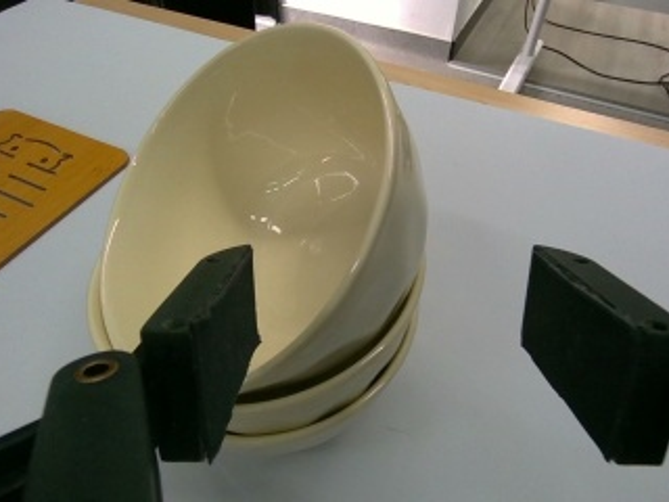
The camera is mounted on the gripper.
| estimated depth of the top bowl at <293, 176> | 19.2 cm. |
| which farther the point at <30, 38> vs the point at <44, 308> | The point at <30, 38>. |
